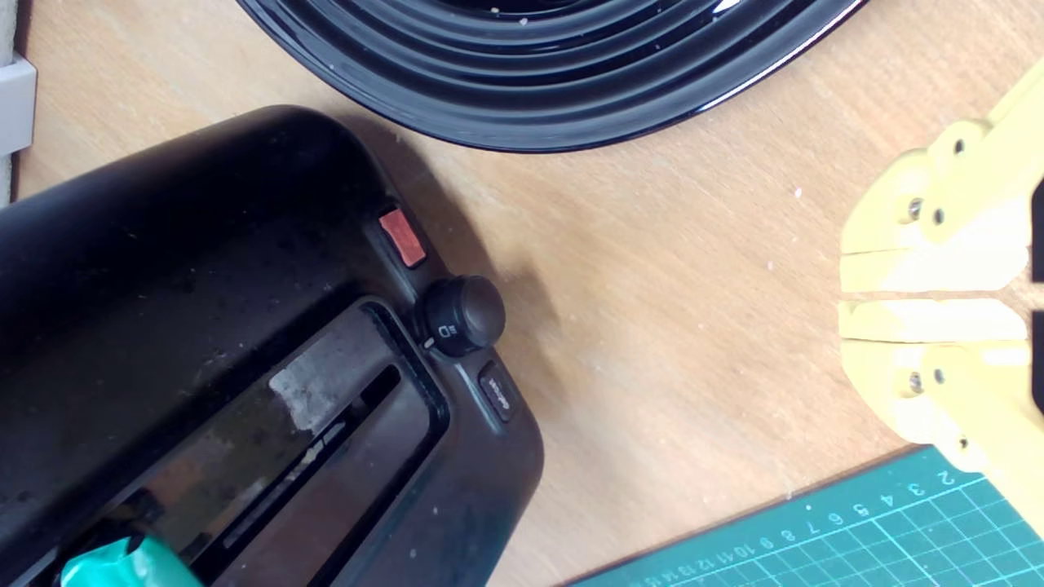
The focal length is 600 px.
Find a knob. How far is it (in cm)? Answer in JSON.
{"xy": [466, 315], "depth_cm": 25.8}
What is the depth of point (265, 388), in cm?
20.4
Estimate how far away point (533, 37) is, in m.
0.238
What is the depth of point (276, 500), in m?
0.197
